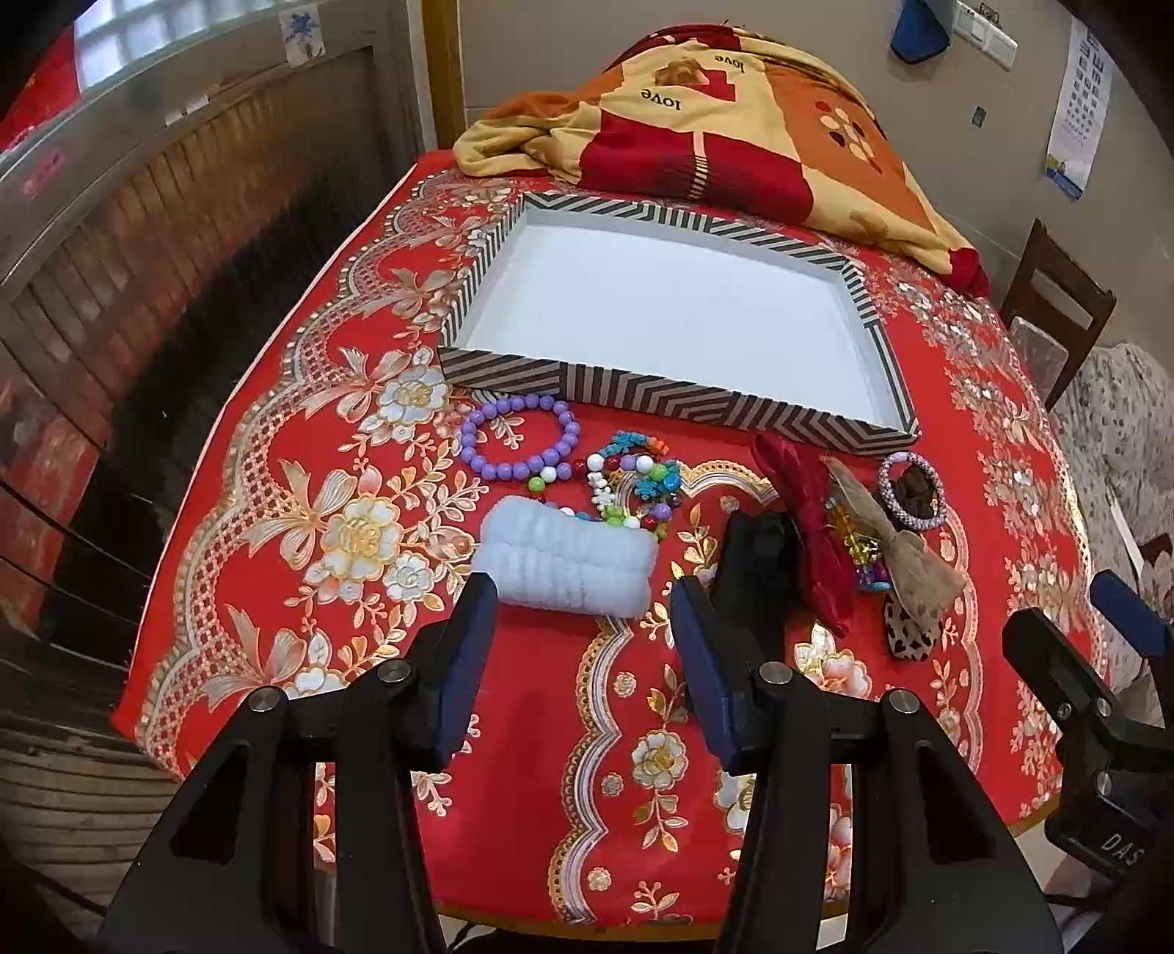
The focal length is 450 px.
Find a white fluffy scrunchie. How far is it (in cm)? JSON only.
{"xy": [544, 558], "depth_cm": 19.6}
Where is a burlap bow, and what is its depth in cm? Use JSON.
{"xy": [927, 584], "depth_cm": 19.3}
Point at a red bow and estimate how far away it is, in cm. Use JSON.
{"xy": [800, 481], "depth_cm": 20.8}
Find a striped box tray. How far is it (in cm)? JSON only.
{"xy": [515, 332], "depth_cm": 31.0}
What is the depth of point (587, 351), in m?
0.30
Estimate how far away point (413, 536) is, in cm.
23.7
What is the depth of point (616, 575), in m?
0.20
